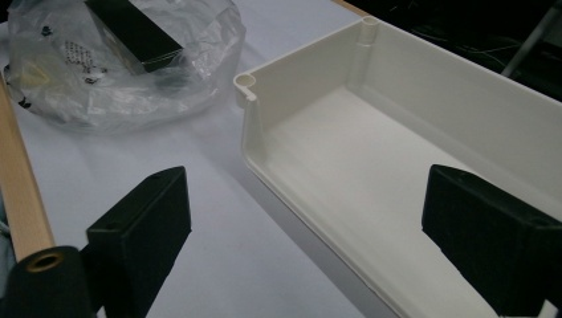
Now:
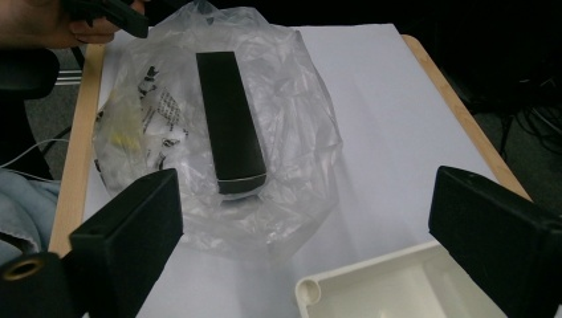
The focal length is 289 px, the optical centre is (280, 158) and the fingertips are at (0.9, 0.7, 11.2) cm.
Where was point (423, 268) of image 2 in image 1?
[346, 88]
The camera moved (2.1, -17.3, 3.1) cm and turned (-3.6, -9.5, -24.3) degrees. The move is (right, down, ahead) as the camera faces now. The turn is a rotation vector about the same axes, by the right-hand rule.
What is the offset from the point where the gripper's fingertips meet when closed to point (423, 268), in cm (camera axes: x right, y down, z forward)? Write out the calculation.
In image 1: (346, 88)
Lens distortion: small
Without the rotation = (346, 88) rotated by (3.6, 9.5, 24.3) degrees = (428, 111)
Shift in y = 111 − 268 = -157 px
Pixels from centre = 111 − 158 = -47 px
Depth = (focal length × move down − pixels from centre × move ahead) / shift = (289 × (-17.3) − (-47) × 3.1) / (-157) = (-4999.7 − (-145.7)) / (-157) = -4854 / (-157) = 30.9 cm
Right of the camera = (x − centre x) × depth / focal length = (423 − 280) × 30.9 / 289 = 15.3 cm
Down from the camera = (y − centre y) × depth / focal length = (268 − 158) × 30.9 / 289 = 11.8 cm
From the fingertips = (right, down, depth) − fingertips = (15.3, 11.8, 30.9) − (0.9, 0.7, 11.2) = (14.4, 11.1, 19.7) cm
Between the fingers? no
